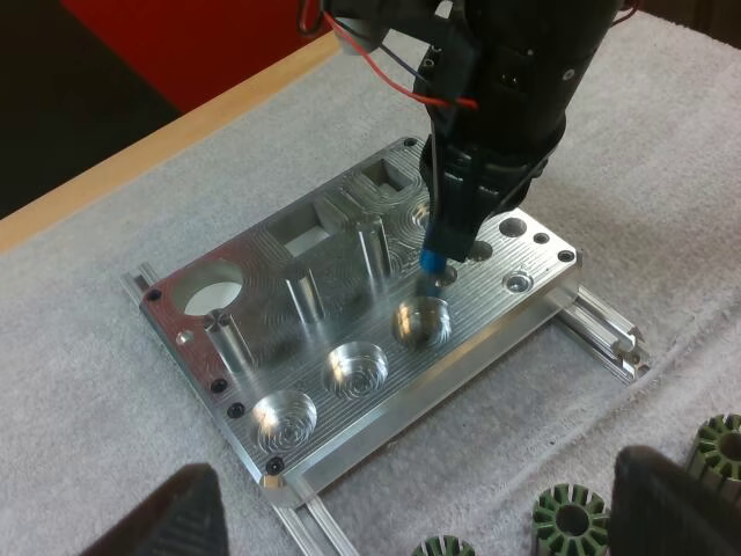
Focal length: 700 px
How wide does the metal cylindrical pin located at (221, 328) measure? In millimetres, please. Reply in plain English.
16 mm
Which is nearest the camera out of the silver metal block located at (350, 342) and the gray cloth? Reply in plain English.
The silver metal block.
